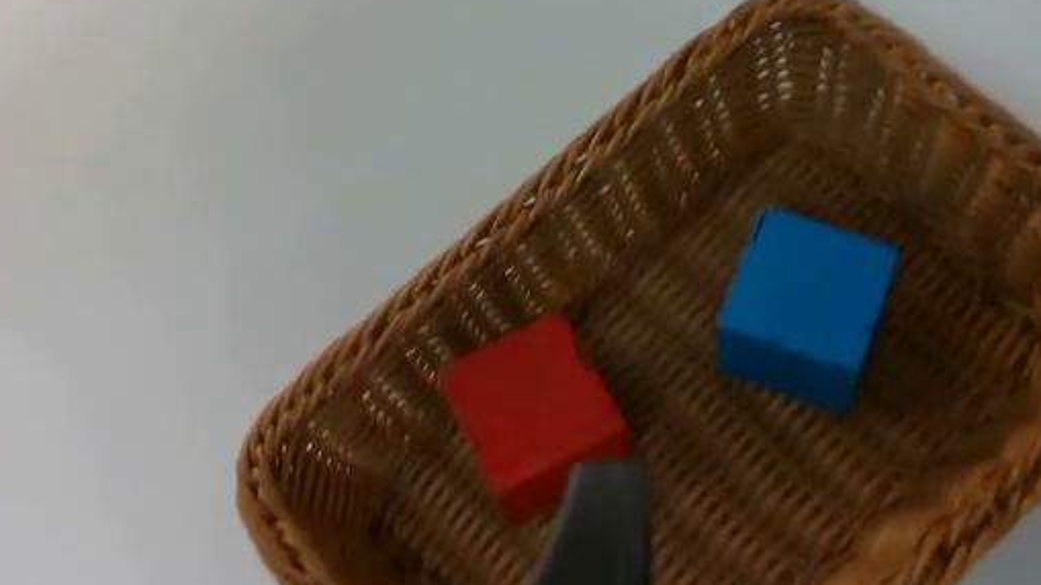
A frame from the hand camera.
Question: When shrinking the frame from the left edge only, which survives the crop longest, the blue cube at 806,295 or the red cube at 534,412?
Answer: The blue cube

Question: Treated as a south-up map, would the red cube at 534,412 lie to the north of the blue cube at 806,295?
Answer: Yes

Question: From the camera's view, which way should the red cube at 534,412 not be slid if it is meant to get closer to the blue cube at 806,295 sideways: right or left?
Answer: Left

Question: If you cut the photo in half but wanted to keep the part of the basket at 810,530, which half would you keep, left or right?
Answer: Right

